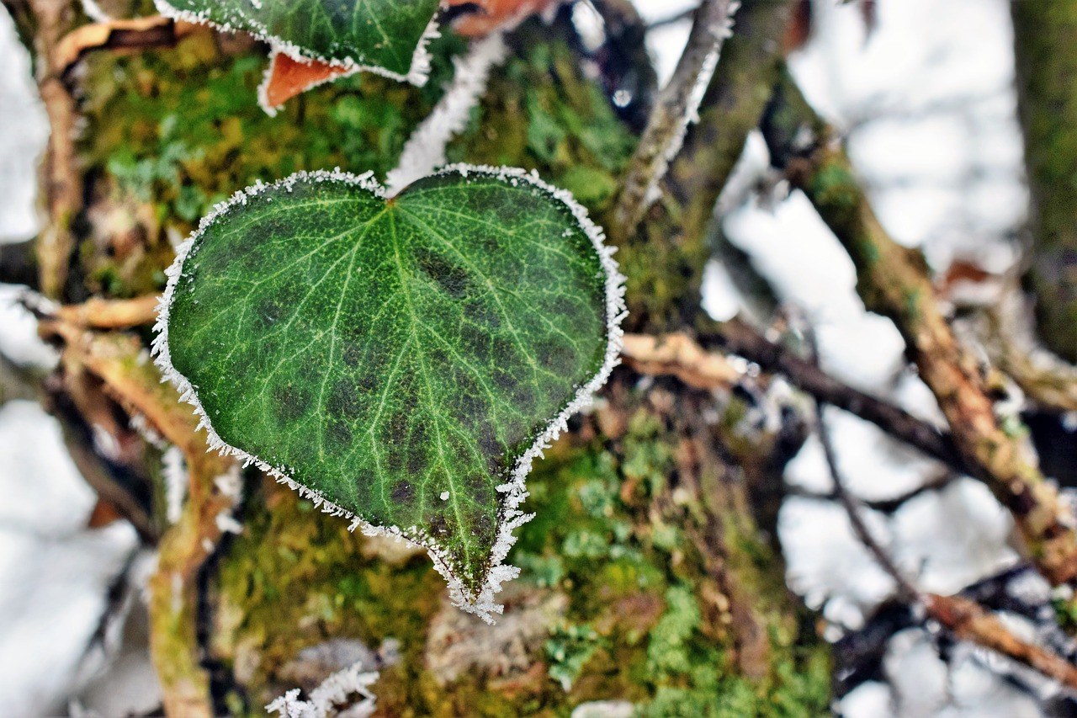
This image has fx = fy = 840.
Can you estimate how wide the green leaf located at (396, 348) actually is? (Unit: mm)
roughly 60 mm
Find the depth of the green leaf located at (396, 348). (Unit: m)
0.114 m, roughly.
